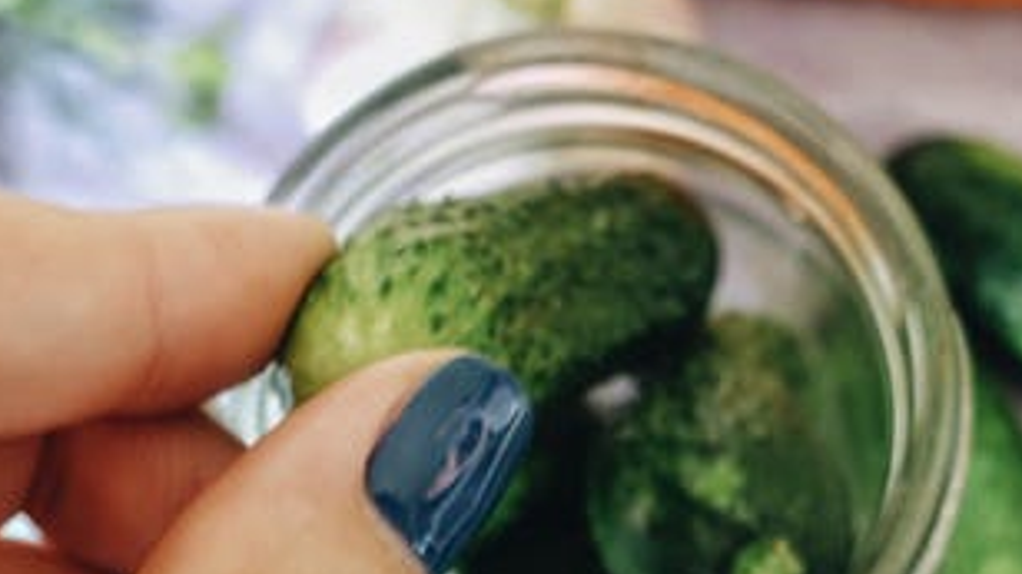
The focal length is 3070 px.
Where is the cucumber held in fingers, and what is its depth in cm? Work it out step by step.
Location: (515, 283)
Edge pixels: (290, 323), (718, 253)
Span in the image = √((718 − 290)² + (323 − 253)²) = 434 px
Physical span ≈ 4.3 cm
Distance = focal length × physical span / span in the image = 3070 × 4.3 / 434 = 30.4 cm
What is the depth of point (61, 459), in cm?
32.0
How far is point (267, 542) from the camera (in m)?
0.268
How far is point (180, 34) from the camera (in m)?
0.404
